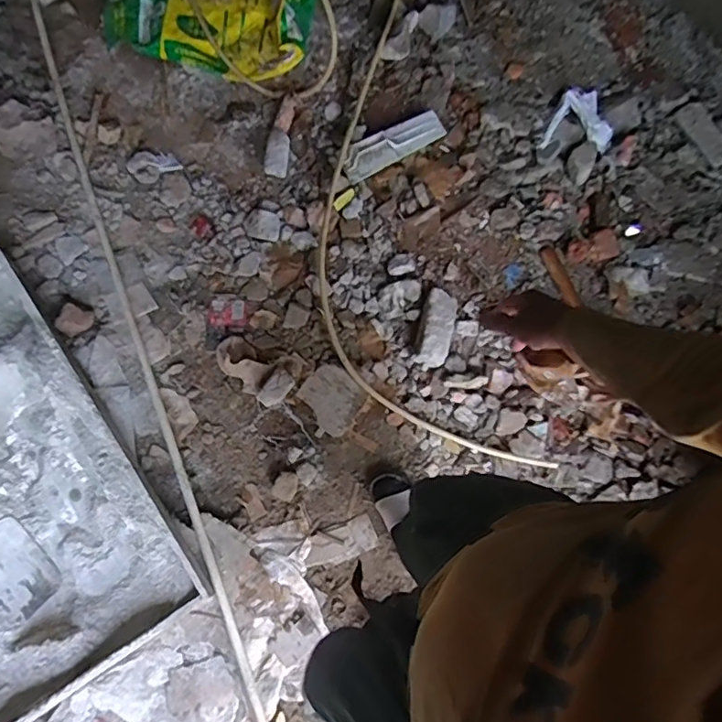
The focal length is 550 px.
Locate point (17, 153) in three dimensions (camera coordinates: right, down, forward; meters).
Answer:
(-0.965, -0.580, 1.547)

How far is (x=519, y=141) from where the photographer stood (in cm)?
157.6

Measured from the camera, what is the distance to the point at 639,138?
164.0 cm

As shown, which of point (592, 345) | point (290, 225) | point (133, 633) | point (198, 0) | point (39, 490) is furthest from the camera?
point (198, 0)

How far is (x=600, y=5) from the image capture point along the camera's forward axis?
1713mm

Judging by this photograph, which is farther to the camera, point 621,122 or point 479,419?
point 621,122

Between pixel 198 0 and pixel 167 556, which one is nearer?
pixel 167 556

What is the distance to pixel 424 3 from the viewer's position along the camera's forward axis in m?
1.70

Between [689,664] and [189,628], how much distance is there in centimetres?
118.4

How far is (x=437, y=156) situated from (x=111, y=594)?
1.37 metres

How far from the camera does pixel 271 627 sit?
3.925ft

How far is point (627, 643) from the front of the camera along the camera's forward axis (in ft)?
0.76

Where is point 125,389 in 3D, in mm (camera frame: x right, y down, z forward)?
(-587, 72, 1348)

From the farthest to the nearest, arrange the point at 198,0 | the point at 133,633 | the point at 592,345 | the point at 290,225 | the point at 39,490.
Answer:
the point at 198,0
the point at 290,225
the point at 39,490
the point at 133,633
the point at 592,345

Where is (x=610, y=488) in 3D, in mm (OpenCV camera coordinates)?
(584, 301, 1311)

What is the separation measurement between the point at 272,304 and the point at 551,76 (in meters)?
1.05

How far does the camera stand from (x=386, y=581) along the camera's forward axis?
1262mm

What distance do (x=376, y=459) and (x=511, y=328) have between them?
77.2 cm

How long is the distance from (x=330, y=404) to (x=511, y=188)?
779 millimetres

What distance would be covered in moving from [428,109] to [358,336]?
661 millimetres

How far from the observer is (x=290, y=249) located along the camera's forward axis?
1.48 metres

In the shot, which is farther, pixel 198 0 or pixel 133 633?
pixel 198 0

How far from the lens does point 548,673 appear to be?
0.27 metres
